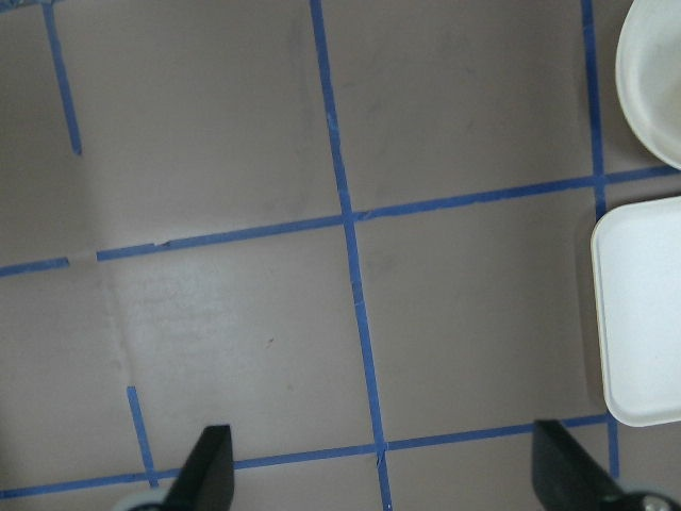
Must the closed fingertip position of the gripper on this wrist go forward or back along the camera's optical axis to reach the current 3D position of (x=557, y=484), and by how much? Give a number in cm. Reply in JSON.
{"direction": "back", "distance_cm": 3.2}

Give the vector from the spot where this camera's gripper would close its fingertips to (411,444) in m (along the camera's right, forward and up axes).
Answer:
(0.059, 0.352, -0.138)

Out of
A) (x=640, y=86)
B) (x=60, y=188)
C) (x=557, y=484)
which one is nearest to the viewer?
(x=557, y=484)

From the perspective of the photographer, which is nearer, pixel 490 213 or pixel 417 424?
pixel 490 213

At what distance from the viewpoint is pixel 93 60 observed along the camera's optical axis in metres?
0.455

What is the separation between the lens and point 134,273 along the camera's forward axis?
0.488 meters

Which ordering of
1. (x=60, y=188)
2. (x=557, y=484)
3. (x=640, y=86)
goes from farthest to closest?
(x=60, y=188), (x=640, y=86), (x=557, y=484)

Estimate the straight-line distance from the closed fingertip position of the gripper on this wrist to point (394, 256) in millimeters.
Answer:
326

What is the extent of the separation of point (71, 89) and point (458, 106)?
1.177 feet

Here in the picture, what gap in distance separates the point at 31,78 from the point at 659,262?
61.7 centimetres

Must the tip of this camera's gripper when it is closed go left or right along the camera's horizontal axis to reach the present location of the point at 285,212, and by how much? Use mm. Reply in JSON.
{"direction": "left", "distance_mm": 66}

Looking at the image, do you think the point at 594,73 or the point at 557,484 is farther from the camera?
the point at 594,73

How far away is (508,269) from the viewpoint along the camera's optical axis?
1.567ft

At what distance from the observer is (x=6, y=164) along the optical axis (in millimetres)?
474

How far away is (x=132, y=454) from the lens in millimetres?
522

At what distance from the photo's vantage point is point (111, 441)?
521 millimetres

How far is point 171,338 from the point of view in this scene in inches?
19.65

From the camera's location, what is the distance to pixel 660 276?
0.472 m

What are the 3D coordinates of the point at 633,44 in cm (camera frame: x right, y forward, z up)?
(25.6, 43.2, 18.6)

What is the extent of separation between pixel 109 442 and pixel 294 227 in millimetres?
304

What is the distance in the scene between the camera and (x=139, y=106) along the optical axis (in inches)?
18.15

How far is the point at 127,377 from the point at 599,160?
0.509 metres

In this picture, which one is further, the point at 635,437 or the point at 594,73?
the point at 635,437

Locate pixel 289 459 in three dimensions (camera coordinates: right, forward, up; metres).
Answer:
(-0.055, 0.519, -0.214)

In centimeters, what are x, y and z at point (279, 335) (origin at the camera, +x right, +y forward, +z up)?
(-6.4, 49.6, -8.0)

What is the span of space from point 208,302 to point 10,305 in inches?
7.97

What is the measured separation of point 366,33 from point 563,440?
1.319 ft
